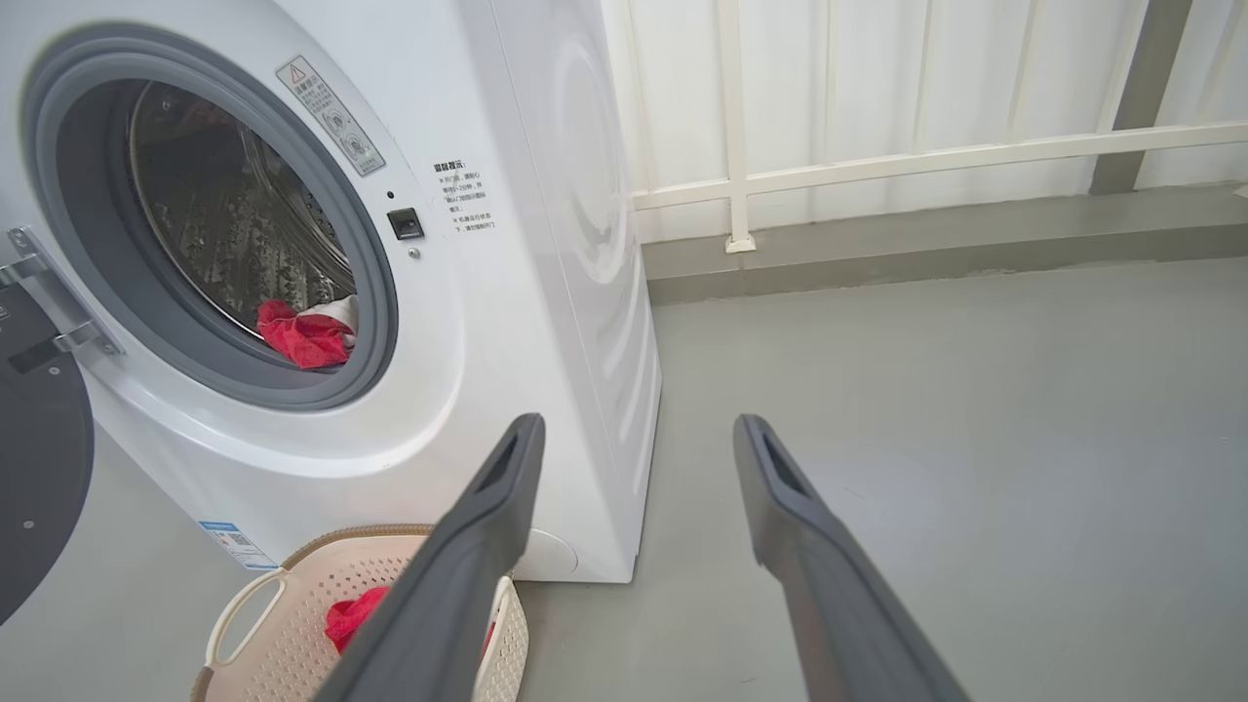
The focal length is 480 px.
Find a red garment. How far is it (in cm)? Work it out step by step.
Pixel: (309, 337)
Edge pixels: (295, 362), (311, 311)
Span in pixels = sqrt((311 - 295)^2 + (362 - 311)^2) = 53 px
Actual span: about 6.1 cm
Distance = focal length * actual span / span in pixels = 480 * 6.1 / 53 = 55.2 cm
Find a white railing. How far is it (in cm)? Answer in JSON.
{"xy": [799, 176], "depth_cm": 115.6}
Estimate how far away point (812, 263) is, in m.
1.11
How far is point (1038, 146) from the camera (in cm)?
100.4
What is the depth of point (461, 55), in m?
0.27
